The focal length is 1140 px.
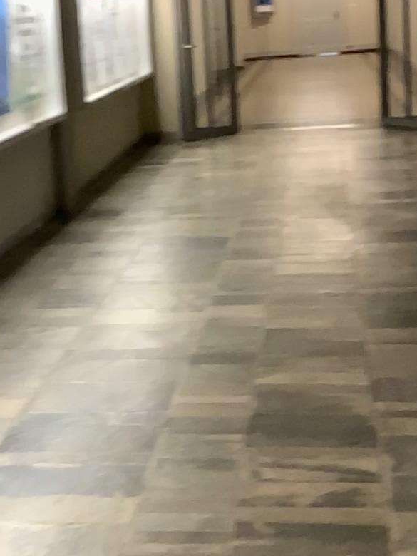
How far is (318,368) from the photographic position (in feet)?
15.6

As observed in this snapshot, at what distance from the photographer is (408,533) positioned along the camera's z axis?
3346mm

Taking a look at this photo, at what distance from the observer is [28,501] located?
3.67 meters

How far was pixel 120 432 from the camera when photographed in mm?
4206
